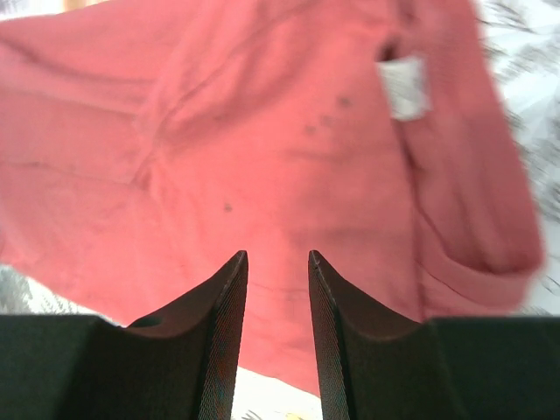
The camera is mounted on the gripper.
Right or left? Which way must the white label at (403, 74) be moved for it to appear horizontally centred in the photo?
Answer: left
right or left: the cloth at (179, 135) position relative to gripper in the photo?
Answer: left
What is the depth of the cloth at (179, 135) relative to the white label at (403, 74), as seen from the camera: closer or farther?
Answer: farther
